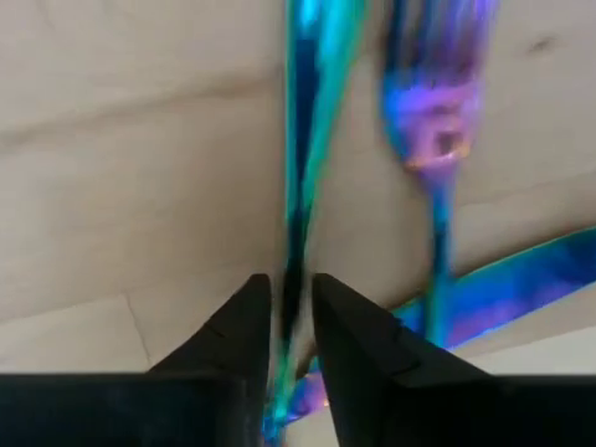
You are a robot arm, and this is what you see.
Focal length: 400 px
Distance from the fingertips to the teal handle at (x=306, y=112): 4.9 centimeters.
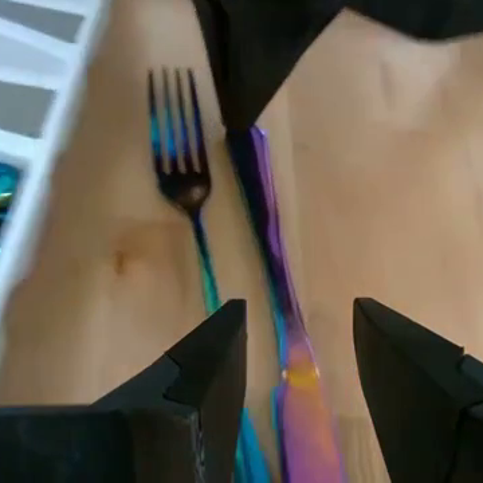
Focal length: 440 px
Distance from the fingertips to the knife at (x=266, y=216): 8.8 centimeters.
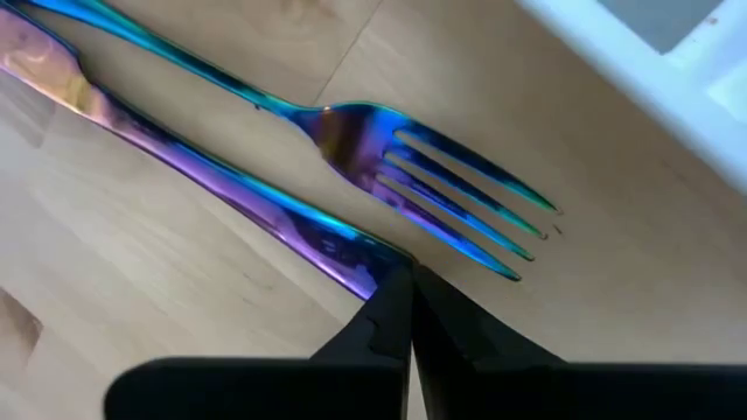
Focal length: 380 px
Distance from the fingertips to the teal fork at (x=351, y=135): 4.3 centimeters.
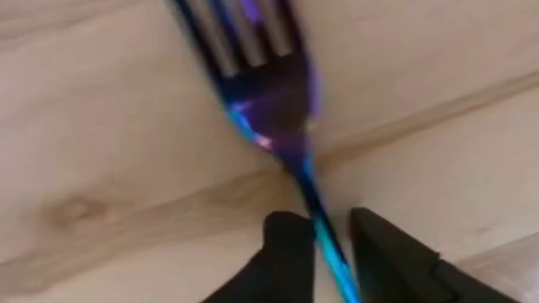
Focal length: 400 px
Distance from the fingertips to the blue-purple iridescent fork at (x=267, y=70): 4.7 centimeters.
